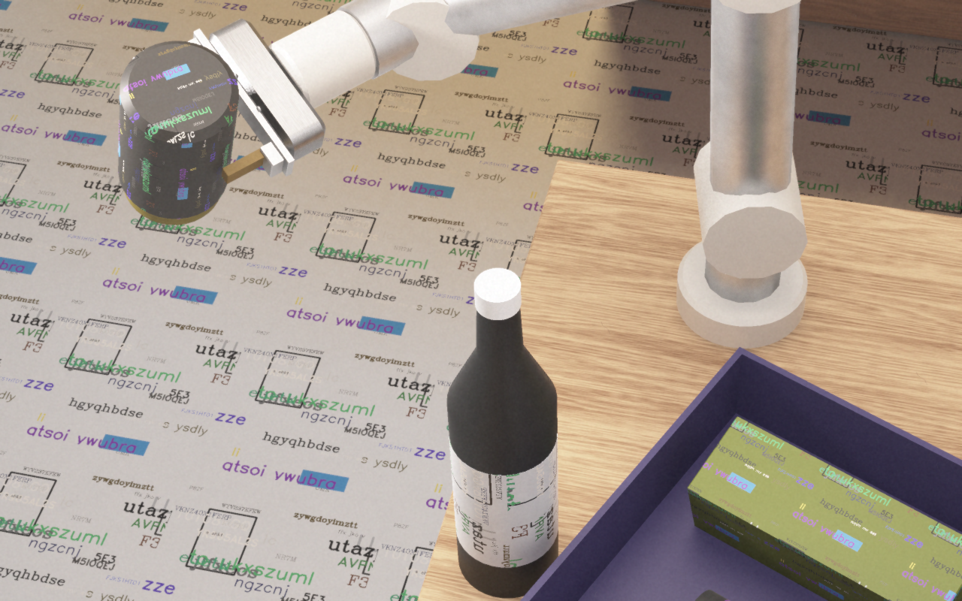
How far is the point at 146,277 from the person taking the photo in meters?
2.828

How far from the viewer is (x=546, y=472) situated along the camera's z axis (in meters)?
1.358

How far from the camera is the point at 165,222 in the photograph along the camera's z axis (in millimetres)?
1530

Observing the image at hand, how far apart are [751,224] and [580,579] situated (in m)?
0.307

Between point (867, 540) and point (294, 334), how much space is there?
4.810 feet

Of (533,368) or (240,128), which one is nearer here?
(533,368)

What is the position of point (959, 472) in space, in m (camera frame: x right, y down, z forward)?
(0.351, 0.127, 1.430)

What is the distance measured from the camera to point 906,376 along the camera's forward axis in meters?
1.580

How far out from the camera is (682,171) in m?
2.939

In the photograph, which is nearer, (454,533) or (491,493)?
(491,493)

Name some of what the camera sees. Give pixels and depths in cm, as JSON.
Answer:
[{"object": "jar", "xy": [176, 131], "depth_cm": 140.3}]

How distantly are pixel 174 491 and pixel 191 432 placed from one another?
100mm

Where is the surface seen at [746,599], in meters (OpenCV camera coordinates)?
(0.196, 0.221, 1.437)

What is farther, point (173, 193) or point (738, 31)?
point (173, 193)

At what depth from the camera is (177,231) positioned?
9.482ft

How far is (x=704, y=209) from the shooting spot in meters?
1.531

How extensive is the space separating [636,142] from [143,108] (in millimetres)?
1655

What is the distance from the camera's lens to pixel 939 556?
4.489 feet
